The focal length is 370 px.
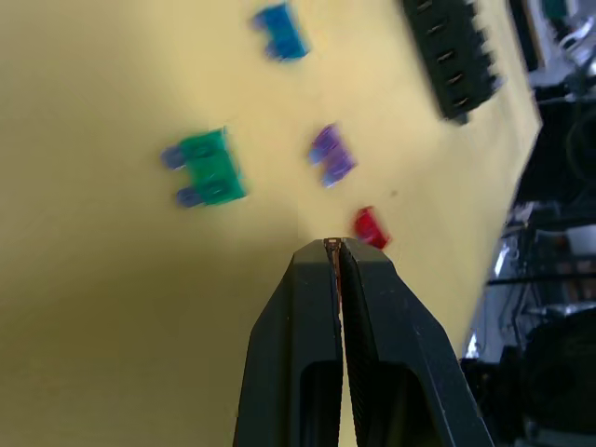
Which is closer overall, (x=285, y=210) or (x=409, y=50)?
(x=285, y=210)

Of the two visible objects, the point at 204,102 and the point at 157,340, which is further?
the point at 204,102

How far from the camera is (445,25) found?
0.693ft

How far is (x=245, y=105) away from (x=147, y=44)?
0.032 m

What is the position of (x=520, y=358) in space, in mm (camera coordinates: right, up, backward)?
(168, -107, -272)

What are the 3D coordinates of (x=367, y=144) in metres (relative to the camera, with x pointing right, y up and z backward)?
(0.031, 0.032, -0.163)

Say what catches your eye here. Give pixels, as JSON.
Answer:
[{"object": "tiny amber fuse", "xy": [331, 245]}]

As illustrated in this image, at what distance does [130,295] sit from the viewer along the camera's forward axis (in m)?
0.077

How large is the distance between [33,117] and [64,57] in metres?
0.016

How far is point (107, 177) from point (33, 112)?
18mm

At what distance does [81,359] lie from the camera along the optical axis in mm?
68

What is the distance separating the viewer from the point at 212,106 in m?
0.105

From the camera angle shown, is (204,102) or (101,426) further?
(204,102)

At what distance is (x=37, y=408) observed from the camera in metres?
0.062

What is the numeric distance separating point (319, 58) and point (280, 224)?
0.078 metres

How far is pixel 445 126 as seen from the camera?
24.0cm

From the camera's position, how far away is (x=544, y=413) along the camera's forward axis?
0.233 meters

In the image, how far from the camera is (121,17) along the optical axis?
9.0 centimetres
